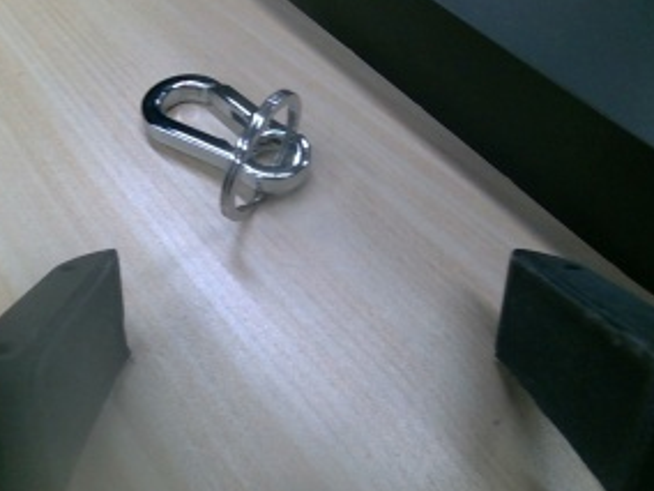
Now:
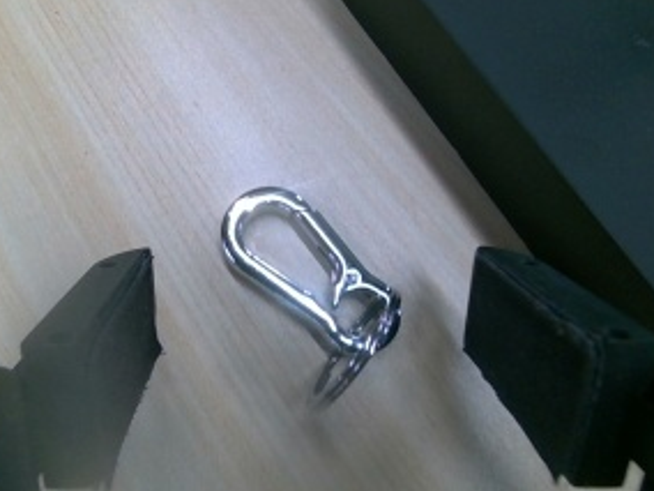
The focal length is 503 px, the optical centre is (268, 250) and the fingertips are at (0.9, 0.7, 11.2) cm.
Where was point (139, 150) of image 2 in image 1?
[68, 68]
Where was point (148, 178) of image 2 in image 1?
[77, 87]
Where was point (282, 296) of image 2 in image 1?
[198, 155]
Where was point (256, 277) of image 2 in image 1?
[173, 143]
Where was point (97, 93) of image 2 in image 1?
[36, 35]
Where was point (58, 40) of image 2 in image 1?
[2, 3]
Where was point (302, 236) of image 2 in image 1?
[217, 113]
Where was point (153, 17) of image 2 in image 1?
out of view
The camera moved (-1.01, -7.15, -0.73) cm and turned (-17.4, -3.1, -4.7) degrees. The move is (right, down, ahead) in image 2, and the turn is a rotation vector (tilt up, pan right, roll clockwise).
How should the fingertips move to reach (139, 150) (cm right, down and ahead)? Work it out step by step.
Same point in image 1: (68, 68)
Lens distortion: small
With the camera's turn undone = (68, 68) rotated by (17.4, 3.1, 4.7) degrees = (90, -145)
Parallax in y = -145 - 150 = -295 px
Pixels from centre = -145 - 250 = -395 px
Depth = (focal length * move down - pixels from centre * move ahead) / parallax = (503 * (-7.15) - (-395) * (-0.73)) / (-295) = (-3596.45 - 288.35) / (-295) = -3884.8 / (-295) = 13.2 cm
Right of the camera = (x - centre x) * depth / focal length = (139 - 268) * 13.2 / 503 = -3.4 cm
Down from the camera = (y - centre y) * depth / focal length = (150 - 250) * 13.2 / 503 = -2.6 cm
From the fingertips = (right, down, depth) - fingertips = (-3.4, -2.6, 13.2) - (0.9, 0.7, 11.2) = (-4.3, -3.3, 2.0) cm
Would closing now pinch that exact spot? no
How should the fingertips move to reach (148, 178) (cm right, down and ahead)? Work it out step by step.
Same point in image 1: (77, 87)
Lens distortion: small
With the camera's turn undone = (77, 87) rotated by (17.4, 3.1, 4.7) degrees = (101, -119)
Parallax in y = -119 - 178 = -297 px
Pixels from centre = -119 - 250 = -369 px
Depth = (focal length * move down - pixels from centre * move ahead) / parallax = (503 * (-7.15) - (-369) * (-0.73)) / (-297) = (-3596.45 - 269.37) / (-297) = -3865.82 / (-297) = 13.0 cm
Right of the camera = (x - centre x) * depth / focal length = (148 - 268) * 13.0 / 503 = -3.1 cm
Down from the camera = (y - centre y) * depth / focal length = (178 - 250) * 13.0 / 503 = -1.9 cm
From the fingertips = (right, down, depth) - fingertips = (-3.1, -1.9, 13.0) - (0.9, 0.7, 11.2) = (-4.0, -2.6, 1.8) cm
Would closing now pinch that exact spot? no
